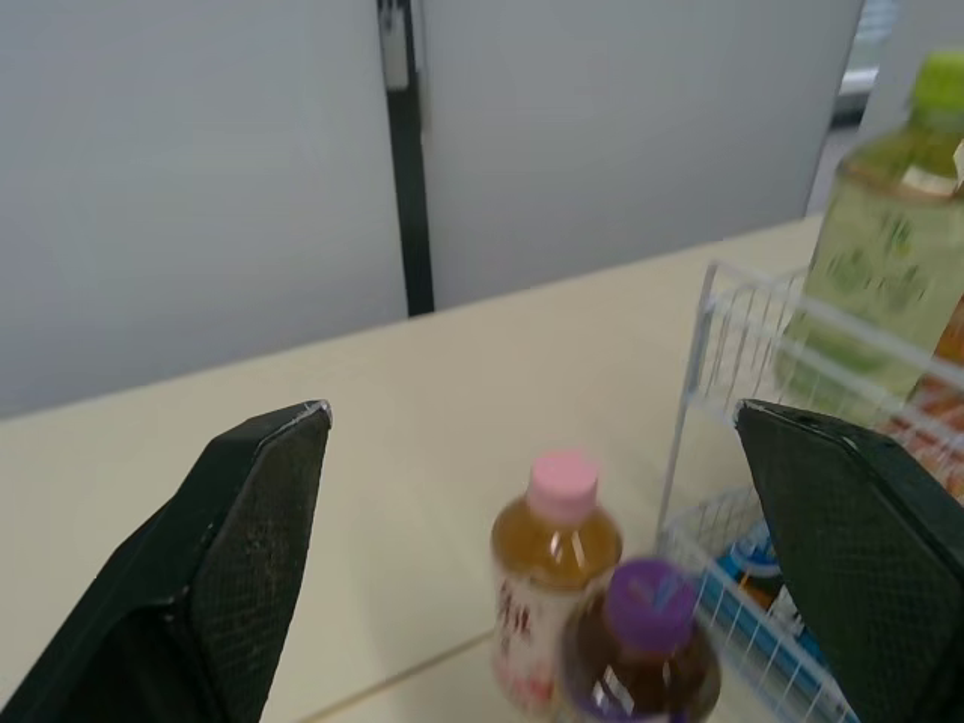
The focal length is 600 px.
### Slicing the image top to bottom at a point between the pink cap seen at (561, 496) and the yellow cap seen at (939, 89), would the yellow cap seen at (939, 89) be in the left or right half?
right

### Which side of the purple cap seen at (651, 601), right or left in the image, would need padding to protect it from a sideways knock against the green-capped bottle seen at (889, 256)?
right

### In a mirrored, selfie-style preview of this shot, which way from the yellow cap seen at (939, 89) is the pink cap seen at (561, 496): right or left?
right

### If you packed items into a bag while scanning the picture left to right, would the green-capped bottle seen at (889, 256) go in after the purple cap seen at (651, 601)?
yes

